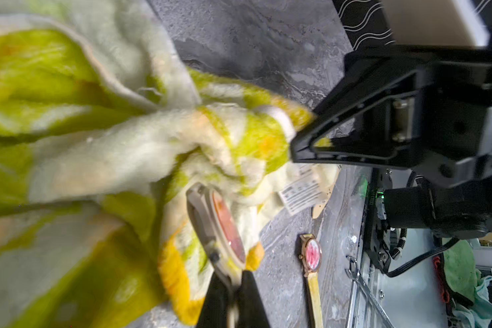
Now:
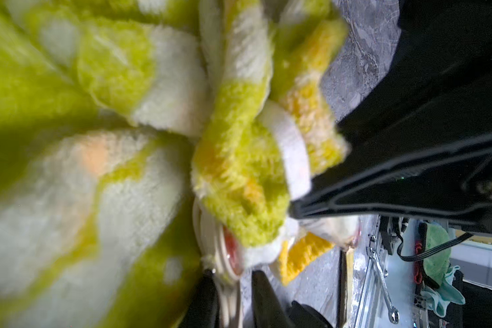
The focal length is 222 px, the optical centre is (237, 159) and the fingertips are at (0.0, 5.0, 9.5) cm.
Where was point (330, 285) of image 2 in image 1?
[294, 312]
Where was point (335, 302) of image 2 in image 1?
out of view
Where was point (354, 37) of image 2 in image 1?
[288, 83]
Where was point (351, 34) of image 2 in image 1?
[283, 82]
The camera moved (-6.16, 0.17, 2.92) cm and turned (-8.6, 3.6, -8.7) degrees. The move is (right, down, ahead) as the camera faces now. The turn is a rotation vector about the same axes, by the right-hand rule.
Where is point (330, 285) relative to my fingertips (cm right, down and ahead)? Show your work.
In image 1: (294, 312)
Lens distortion: small
Without the rotation = (294, 312) rotated by (8.6, -3.6, 8.7) degrees = (256, 271)
Disparity in x = 256 − 330 = -74 px
Pixels from centre = 256 − 237 = 19 px
Depth = (focal length × move right − pixels from centre × move ahead) ÷ disparity = (222 × (-6.16) − 19 × 2.92) ÷ (-74) = (-1367.52 − 55.48) ÷ (-74) = -1423 ÷ (-74) = 19.2 cm
Right of the camera ≈ 8.2 cm
Down from the camera ≈ 10.2 cm
Offset = (right, down, depth) − fingertips = (8.2, 10.2, 19.2) − (0.0, 5.0, 9.5) = (8.2, 5.2, 9.7) cm
Between the fingers? no
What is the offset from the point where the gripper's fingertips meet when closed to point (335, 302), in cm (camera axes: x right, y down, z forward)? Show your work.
In image 1: out of view, so can't triangulate
Depth ≈ 20.4 cm
Right of the camera ≈ 9.0 cm
Down from the camera ≈ 12.3 cm
Offset = (right, down, depth) − fingertips = (9.0, 12.3, 20.4) − (0.0, 5.0, 9.5) = (9.0, 7.3, 10.9) cm
Between the fingers? no
